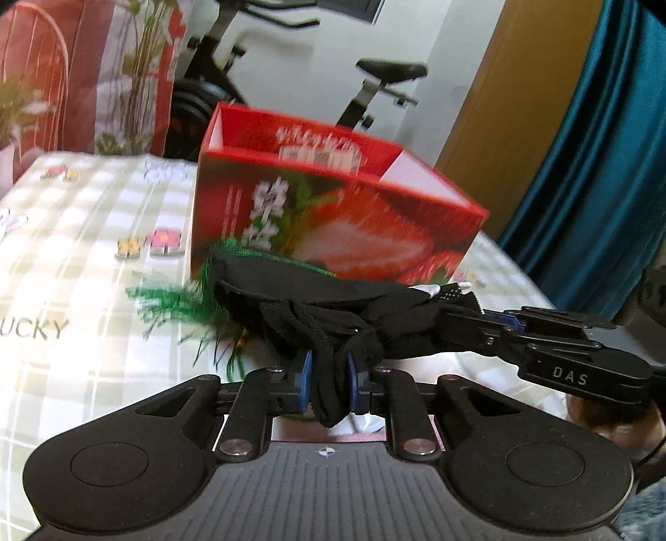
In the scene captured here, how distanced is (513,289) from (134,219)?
600 mm

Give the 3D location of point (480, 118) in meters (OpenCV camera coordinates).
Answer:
(0.416, -0.444, 0.691)

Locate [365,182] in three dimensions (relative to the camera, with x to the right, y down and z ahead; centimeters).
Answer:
(3.2, -8.6, 25.8)

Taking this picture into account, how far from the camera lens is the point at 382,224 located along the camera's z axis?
0.294 m

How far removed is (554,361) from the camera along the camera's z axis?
0.131 meters

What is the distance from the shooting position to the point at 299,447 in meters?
0.060

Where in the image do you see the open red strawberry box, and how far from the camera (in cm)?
(375, 233), 29.9 cm

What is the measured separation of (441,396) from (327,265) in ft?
0.758

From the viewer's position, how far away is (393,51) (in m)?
1.056

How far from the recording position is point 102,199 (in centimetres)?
32.6

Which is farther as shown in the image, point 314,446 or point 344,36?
point 344,36

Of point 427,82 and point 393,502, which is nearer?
point 393,502

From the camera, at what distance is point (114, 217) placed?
1.016 feet

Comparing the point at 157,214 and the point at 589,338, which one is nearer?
the point at 589,338

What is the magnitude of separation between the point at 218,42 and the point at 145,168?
29.84 inches

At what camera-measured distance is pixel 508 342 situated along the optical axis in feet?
0.534

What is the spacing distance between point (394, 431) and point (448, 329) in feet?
0.475

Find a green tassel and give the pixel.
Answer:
(175, 300)

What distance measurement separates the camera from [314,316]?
166mm

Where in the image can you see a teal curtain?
(604, 167)

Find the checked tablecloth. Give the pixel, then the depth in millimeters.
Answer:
(83, 271), 235 millimeters
